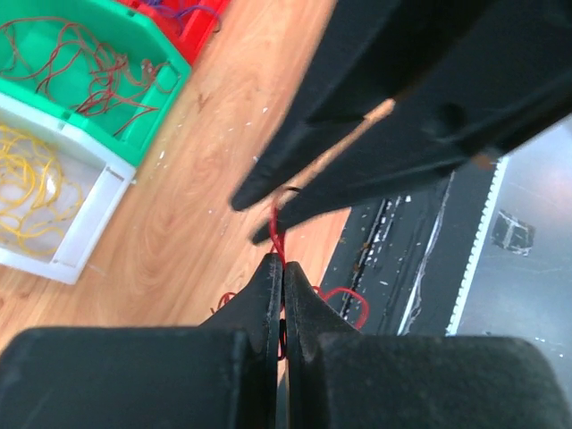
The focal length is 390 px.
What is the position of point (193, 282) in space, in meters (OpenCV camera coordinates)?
(-0.093, 0.069, 0.389)

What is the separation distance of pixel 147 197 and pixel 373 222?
0.819 feet

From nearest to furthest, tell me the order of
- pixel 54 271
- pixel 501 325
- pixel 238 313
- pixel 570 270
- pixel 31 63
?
1. pixel 238 313
2. pixel 54 271
3. pixel 31 63
4. pixel 501 325
5. pixel 570 270

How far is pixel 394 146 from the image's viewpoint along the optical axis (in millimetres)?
102

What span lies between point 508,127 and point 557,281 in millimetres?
482

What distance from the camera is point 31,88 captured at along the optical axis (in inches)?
15.28

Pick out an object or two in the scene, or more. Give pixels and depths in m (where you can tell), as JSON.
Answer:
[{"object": "white bin", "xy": [96, 214], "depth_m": 0.346}, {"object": "green bin", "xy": [154, 112]}]

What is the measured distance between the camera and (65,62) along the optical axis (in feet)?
1.31

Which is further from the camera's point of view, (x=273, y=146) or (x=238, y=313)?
(x=273, y=146)

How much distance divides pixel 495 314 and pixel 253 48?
1.387 ft

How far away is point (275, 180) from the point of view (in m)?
0.14

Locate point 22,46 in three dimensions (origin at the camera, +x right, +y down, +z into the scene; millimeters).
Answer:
(-272, -173, 394)

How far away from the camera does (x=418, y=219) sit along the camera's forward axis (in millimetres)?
456

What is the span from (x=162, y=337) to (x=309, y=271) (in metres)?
0.39

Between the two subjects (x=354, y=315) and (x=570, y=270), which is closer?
(x=354, y=315)

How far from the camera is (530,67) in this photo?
75 millimetres

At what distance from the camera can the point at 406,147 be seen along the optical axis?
0.10 meters

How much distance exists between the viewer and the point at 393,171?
0.369ft
